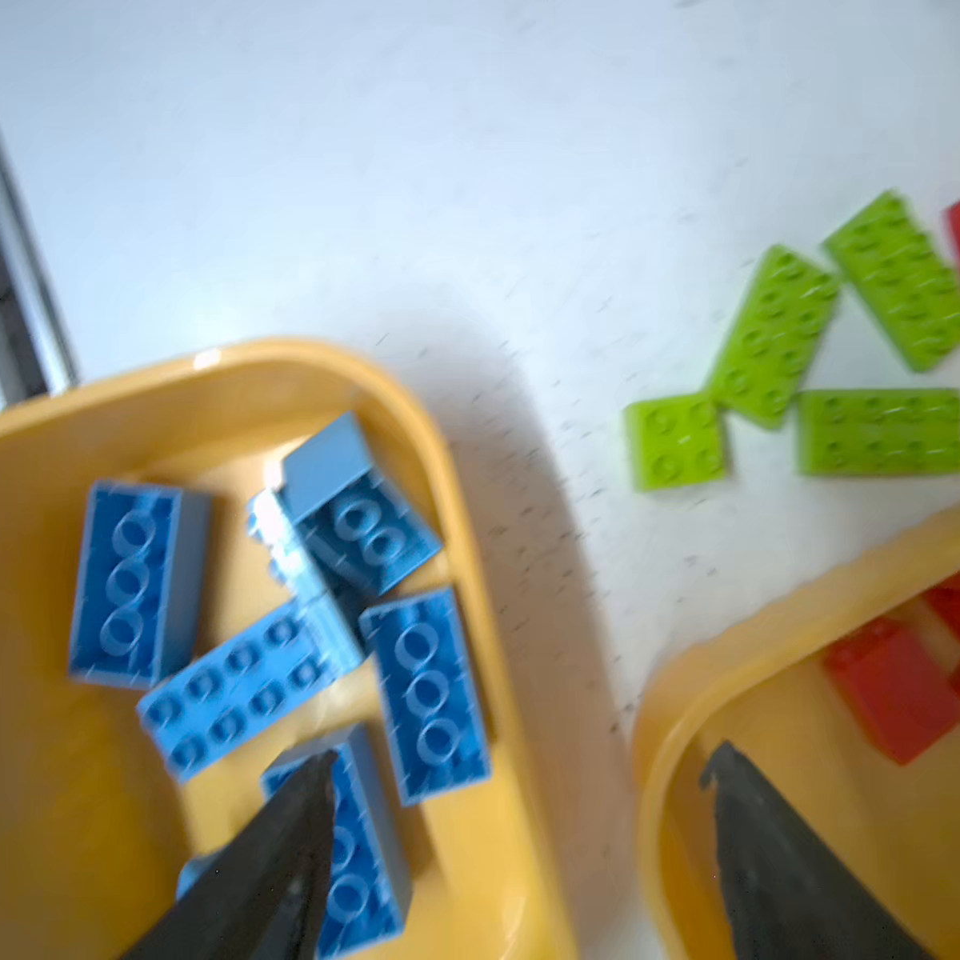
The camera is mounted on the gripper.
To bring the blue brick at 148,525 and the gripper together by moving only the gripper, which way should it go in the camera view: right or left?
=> left
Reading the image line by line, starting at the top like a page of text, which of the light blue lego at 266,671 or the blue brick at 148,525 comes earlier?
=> the blue brick
